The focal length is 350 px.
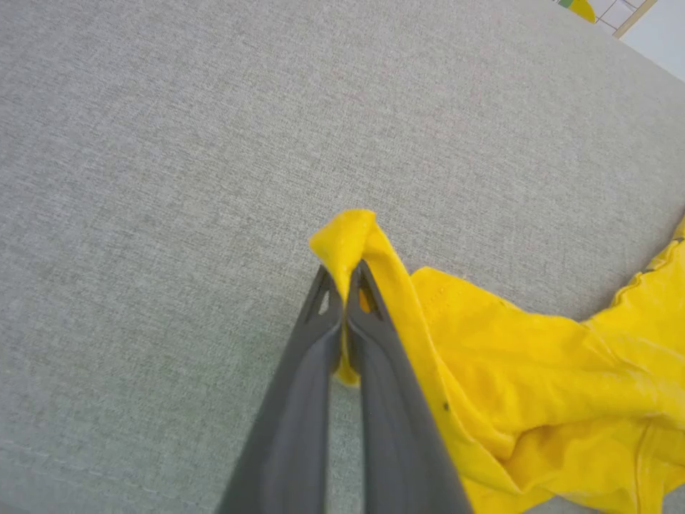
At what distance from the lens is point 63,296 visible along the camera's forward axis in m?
0.120

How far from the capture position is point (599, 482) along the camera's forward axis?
0.463ft

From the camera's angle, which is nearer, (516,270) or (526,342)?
(526,342)

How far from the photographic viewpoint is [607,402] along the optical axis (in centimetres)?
13.4

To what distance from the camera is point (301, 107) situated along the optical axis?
17.1 cm

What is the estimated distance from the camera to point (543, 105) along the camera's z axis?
8.89 inches

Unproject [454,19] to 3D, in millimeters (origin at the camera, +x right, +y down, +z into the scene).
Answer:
(78, -166, 236)

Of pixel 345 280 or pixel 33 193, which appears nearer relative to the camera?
pixel 345 280

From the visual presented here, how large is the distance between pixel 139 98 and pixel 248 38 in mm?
67

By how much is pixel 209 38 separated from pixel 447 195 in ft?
0.480

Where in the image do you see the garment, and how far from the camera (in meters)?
[589, 371], 0.140 meters

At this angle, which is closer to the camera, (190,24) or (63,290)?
(63,290)

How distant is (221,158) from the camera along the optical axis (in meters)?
0.151

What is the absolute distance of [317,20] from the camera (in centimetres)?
19.8

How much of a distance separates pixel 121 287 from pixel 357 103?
0.140 meters

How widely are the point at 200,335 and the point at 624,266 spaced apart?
223mm

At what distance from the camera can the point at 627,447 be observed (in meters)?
0.152

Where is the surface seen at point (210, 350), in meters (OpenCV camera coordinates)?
(-0.049, 0.035, 0.129)
